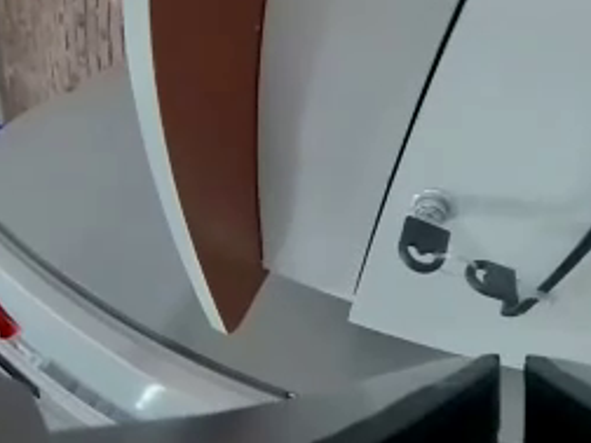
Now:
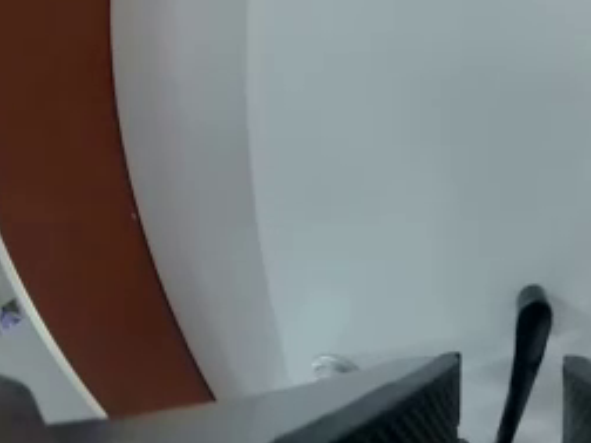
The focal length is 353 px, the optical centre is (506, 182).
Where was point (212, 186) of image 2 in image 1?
[374, 27]
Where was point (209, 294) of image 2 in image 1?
[318, 120]
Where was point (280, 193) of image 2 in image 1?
[469, 55]
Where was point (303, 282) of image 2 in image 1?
[449, 129]
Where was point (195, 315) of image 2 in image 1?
[289, 137]
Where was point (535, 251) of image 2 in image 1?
out of view
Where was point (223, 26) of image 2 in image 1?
out of view
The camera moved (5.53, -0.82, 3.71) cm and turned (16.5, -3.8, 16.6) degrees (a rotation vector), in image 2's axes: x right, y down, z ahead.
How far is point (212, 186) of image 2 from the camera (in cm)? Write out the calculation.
Same point in image 1: (374, 27)
Lens distortion: too large to triangulate
Depth ≈ 11.0 cm
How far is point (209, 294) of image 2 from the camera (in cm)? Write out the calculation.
Same point in image 1: (318, 120)
Lens distortion: too large to triangulate
Depth ≈ 13.2 cm
